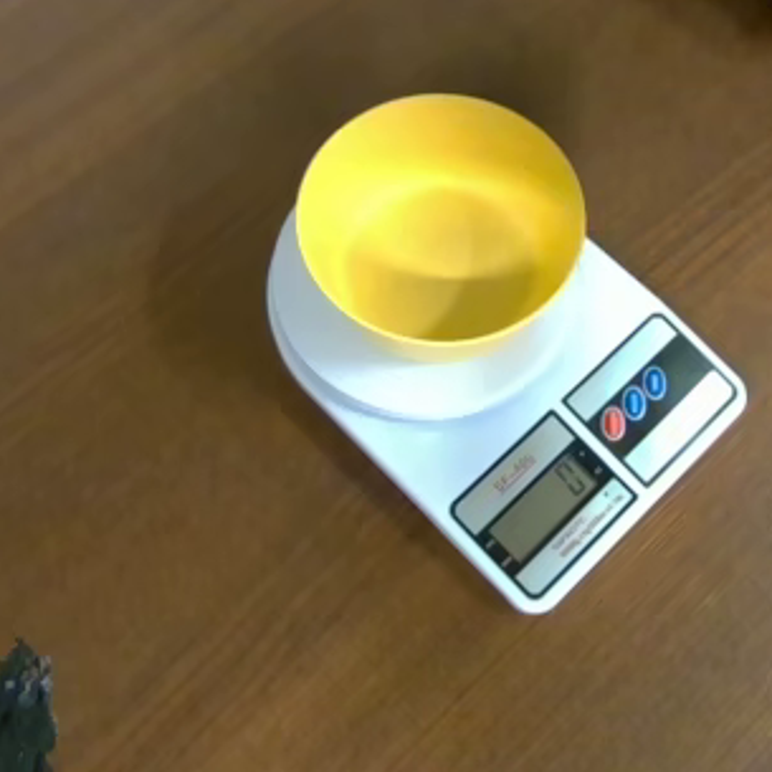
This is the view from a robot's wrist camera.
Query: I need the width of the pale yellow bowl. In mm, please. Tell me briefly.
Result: About 115 mm.
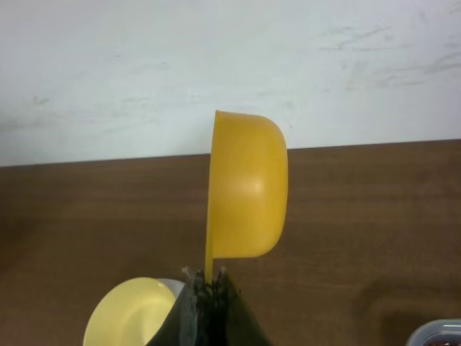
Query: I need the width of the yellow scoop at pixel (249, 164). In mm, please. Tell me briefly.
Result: About 27 mm.
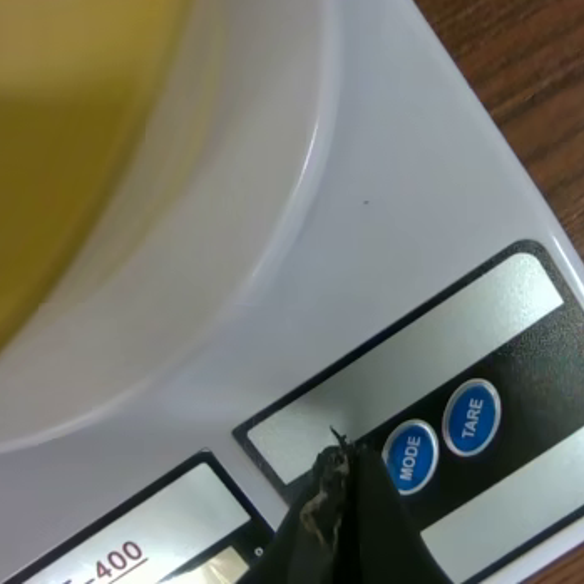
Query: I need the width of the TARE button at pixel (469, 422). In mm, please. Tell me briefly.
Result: About 11 mm.
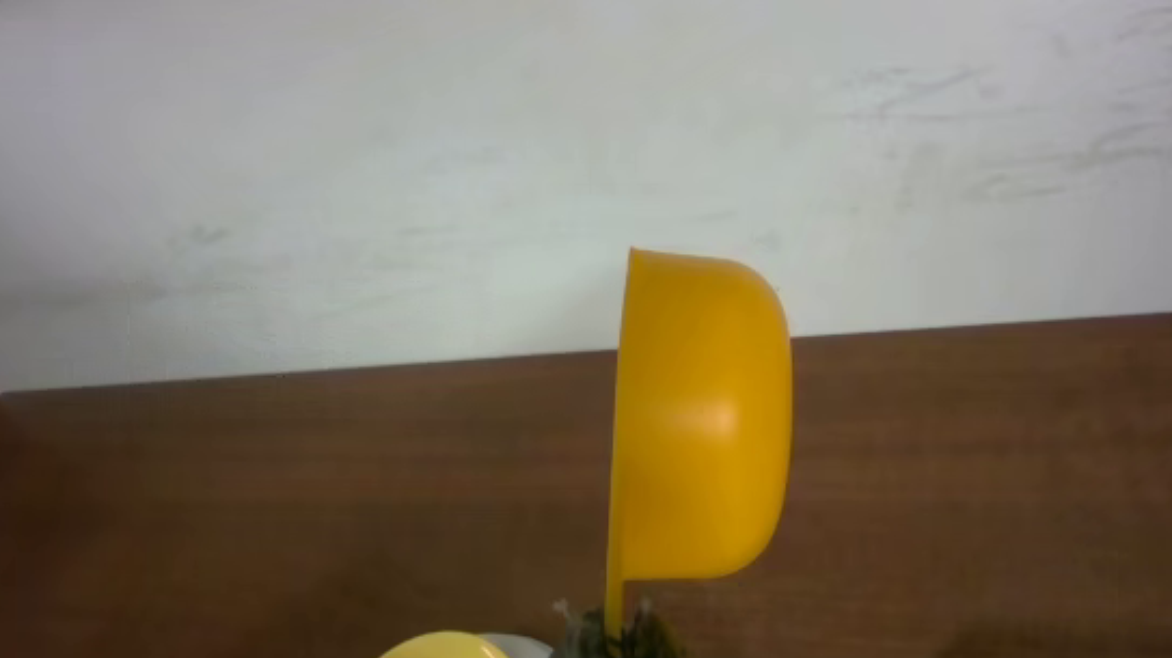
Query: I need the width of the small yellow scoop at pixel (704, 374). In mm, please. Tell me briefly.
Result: About 27 mm.
